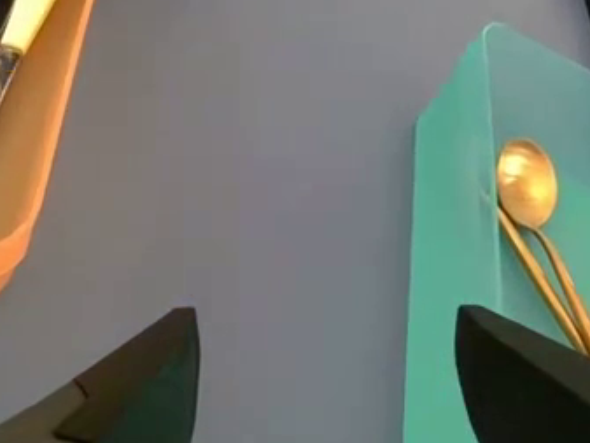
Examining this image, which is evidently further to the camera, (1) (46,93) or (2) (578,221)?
(2) (578,221)

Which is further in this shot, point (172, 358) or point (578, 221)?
point (578, 221)

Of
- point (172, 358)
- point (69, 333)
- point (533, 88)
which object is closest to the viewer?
point (172, 358)

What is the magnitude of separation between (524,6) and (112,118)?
1.175 feet

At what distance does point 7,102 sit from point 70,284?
3.29 inches

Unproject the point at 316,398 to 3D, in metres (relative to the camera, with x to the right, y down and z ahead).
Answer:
(0.008, 0.074, 0.234)

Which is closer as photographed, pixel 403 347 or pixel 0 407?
pixel 0 407

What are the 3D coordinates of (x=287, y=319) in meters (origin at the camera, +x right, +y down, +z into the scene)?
(-0.003, 0.043, 0.245)

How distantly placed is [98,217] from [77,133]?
41mm

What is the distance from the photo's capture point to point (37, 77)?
0.24m

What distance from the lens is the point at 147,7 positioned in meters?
0.29

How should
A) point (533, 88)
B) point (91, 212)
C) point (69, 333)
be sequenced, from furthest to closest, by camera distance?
point (533, 88), point (91, 212), point (69, 333)

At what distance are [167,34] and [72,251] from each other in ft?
0.43

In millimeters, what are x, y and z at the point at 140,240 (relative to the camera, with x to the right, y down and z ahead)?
(-64, 8, 232)

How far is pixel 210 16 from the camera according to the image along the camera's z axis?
12.17 inches

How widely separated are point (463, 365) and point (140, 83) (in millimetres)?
217

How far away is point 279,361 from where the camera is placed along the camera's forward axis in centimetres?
23.5

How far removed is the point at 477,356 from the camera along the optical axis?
0.314 ft

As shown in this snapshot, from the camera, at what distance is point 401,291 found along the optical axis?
11.00 inches

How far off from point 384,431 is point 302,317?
5.9 centimetres

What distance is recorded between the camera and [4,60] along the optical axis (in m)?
0.23

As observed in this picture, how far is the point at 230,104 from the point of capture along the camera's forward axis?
0.943 feet

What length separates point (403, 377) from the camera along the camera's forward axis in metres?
0.26
